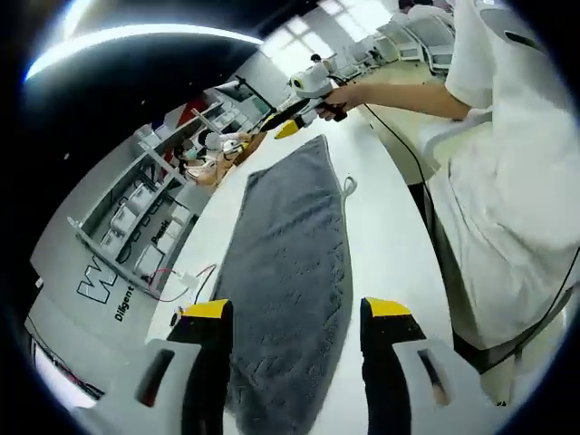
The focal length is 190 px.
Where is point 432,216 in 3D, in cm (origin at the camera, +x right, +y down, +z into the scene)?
(24.7, -0.1, 27.4)

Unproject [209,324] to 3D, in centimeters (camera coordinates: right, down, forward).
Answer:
(-4.0, 5.1, 7.4)

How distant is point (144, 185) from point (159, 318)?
2.636 meters

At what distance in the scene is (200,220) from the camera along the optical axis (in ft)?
3.598

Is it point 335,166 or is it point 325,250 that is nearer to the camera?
point 325,250

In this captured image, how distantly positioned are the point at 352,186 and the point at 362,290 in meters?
0.182

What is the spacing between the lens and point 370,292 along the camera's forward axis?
18.1 cm

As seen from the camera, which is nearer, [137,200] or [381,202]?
[381,202]

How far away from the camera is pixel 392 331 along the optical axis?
6.8cm

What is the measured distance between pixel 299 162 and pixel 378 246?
1.239 feet

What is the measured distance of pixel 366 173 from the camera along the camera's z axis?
0.308 meters

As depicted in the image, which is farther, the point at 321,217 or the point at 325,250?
the point at 321,217

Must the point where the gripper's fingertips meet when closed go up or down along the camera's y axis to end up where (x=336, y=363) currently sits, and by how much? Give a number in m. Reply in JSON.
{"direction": "down", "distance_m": 0.097}

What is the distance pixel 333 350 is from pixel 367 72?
583.6 cm

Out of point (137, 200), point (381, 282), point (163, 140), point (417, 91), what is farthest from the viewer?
point (163, 140)

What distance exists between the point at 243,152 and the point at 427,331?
143.7 cm

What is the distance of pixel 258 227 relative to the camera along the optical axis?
17.56 inches

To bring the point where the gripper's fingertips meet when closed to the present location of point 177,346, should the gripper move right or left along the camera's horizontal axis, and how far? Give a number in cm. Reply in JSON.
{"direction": "left", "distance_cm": 4.4}

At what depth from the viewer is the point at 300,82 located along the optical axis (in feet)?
1.085

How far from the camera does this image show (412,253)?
0.568ft

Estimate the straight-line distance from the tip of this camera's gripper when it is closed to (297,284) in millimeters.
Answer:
139

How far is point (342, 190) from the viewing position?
1.072 feet

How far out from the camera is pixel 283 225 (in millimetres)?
378

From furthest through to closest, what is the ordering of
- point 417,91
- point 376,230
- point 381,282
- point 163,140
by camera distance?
point 163,140, point 417,91, point 376,230, point 381,282

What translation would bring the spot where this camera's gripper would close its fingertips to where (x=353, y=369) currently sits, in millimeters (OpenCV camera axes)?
(61, 96, 9)

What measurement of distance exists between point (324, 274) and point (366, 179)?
0.169 meters

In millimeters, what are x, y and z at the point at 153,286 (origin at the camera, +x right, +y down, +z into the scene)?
(-1564, 787, 1614)
